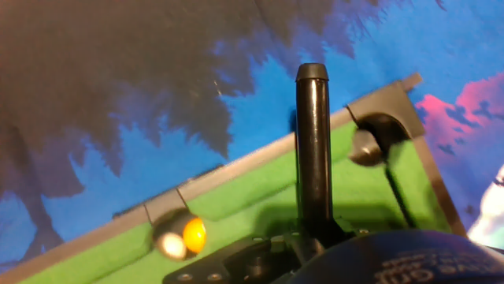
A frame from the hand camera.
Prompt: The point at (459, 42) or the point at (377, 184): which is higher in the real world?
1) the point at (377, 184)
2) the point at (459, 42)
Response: 1

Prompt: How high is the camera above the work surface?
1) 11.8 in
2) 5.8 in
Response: 1

